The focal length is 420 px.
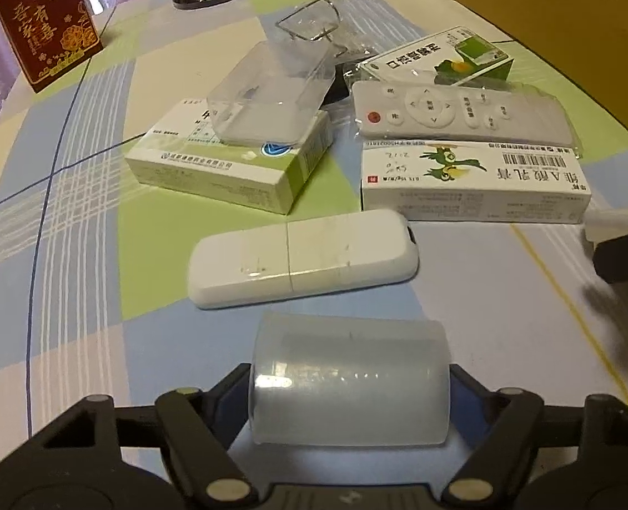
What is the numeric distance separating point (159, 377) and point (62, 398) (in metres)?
0.063

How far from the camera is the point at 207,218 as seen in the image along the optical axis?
239 mm

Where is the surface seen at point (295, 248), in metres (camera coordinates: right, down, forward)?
(-0.009, -0.003, 0.197)

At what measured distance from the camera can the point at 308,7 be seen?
0.337 meters

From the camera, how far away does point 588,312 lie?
171 millimetres

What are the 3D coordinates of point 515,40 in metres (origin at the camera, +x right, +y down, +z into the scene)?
(0.194, -0.217, 0.336)

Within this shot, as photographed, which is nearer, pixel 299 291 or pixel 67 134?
pixel 299 291

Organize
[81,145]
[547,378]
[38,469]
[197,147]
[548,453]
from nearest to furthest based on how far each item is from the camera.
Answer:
1. [38,469]
2. [548,453]
3. [547,378]
4. [197,147]
5. [81,145]

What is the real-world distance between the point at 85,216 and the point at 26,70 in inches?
11.73

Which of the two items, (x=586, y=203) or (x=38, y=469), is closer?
(x=38, y=469)

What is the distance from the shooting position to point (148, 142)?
255 millimetres

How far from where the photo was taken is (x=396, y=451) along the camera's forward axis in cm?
15.1

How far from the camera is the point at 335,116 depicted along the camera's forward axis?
0.282 m

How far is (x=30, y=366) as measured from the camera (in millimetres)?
195

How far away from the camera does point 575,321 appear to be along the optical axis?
17.0 centimetres

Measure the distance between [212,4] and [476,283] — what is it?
48.4 centimetres

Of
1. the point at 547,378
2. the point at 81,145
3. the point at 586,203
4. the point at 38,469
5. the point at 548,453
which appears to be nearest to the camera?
the point at 38,469

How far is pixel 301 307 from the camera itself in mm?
196

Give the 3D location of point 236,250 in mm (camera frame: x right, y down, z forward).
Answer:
(-38, -3, 202)

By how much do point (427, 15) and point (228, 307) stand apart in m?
0.365

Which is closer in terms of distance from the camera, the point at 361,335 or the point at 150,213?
the point at 361,335

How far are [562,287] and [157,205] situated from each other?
0.792 feet

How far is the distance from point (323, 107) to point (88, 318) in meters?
0.212
